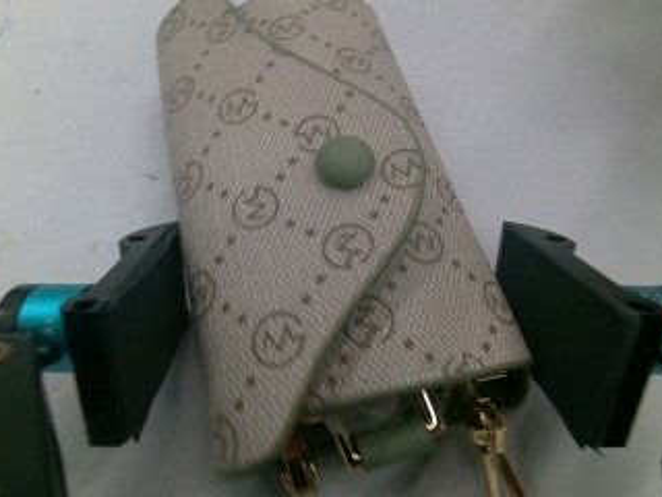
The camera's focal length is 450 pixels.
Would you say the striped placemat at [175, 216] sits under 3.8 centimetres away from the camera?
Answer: No striped placemat visible
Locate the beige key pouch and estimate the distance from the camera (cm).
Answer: [317, 239], 7.5 centimetres
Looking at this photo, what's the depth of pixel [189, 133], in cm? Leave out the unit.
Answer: 9.0
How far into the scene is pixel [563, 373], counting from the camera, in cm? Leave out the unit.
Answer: 7.4
